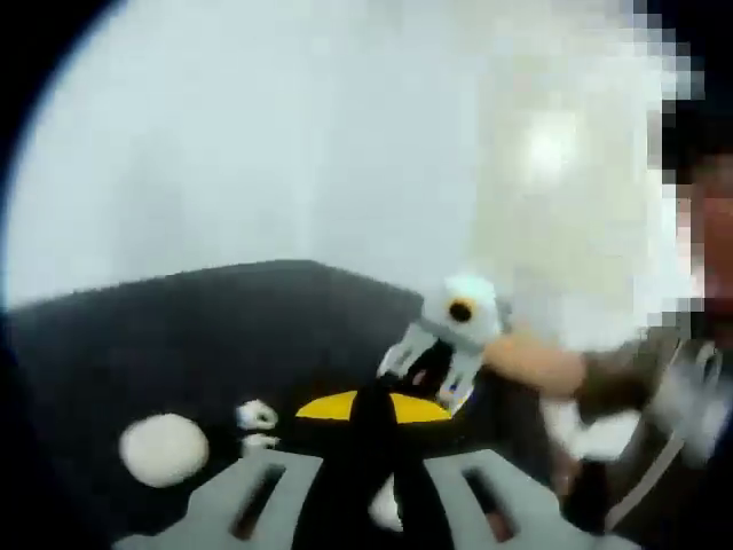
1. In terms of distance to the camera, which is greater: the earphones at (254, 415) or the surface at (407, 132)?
the surface at (407, 132)
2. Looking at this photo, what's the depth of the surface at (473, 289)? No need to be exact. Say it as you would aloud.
twenty-one centimetres
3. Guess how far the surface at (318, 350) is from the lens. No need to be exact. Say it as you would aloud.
twenty-nine centimetres
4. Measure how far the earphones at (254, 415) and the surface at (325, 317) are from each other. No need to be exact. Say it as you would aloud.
twenty-five centimetres
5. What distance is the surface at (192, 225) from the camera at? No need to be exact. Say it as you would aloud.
forty-one centimetres
